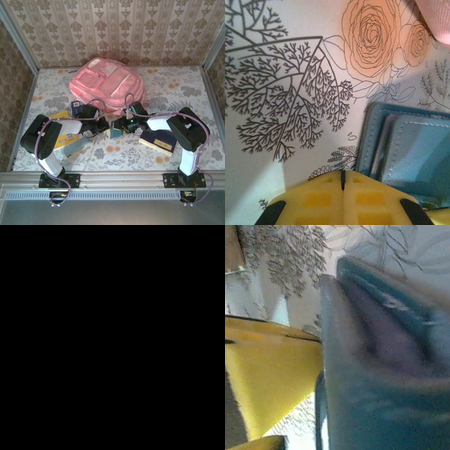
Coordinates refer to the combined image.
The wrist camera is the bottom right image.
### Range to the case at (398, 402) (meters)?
0.058

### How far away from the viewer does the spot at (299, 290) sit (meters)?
0.131

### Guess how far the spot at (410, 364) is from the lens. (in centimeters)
6.6

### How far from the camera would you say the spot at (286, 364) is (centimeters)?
10.9

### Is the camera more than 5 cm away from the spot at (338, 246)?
Yes

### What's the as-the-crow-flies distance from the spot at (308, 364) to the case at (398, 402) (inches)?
2.4

